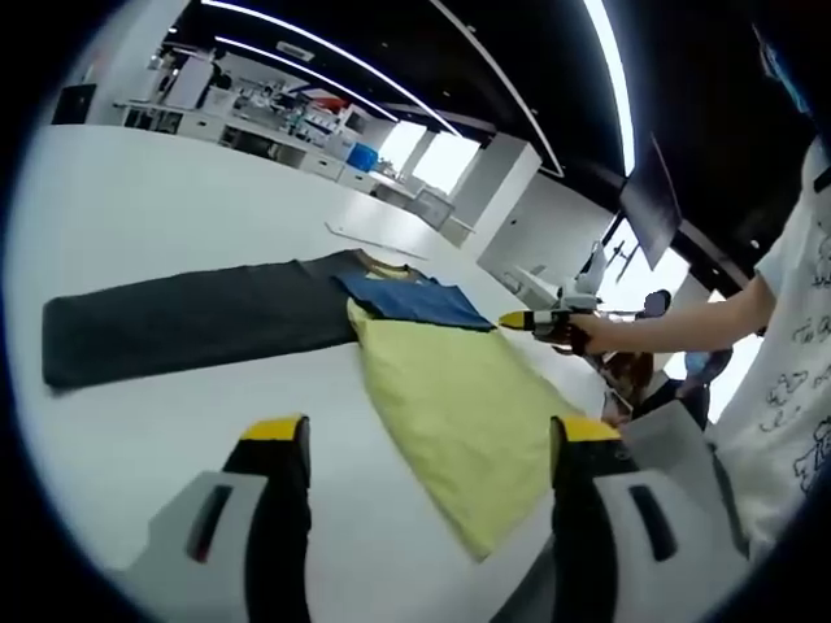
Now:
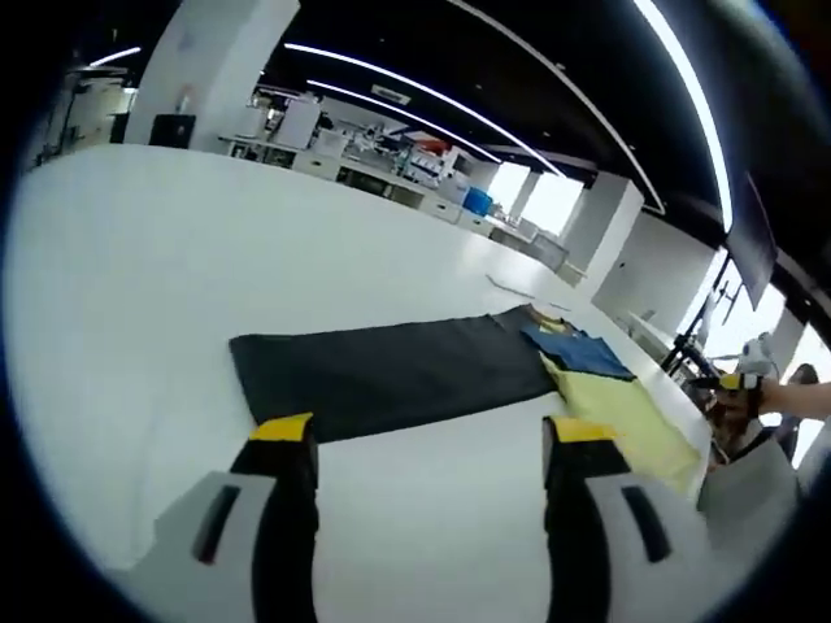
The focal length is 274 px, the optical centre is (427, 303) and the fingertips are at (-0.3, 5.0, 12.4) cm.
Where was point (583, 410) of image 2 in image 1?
[378, 360]
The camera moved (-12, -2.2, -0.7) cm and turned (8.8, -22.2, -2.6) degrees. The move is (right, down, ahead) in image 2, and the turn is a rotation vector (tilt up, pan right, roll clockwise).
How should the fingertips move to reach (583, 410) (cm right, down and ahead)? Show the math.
Same point in image 1: (378, 360)
Lens distortion: too large to triangulate
Depth ≈ 25.5 cm
Right of the camera ≈ 17.6 cm
Down from the camera ≈ 12.1 cm
From the fingertips = (right, down, depth) - fingertips = (17.6, 12.1, 25.5) - (-0.3, 5.0, 12.4) = (17.9, 7.1, 13.1) cm
Would closing now pinch that exact spot? no
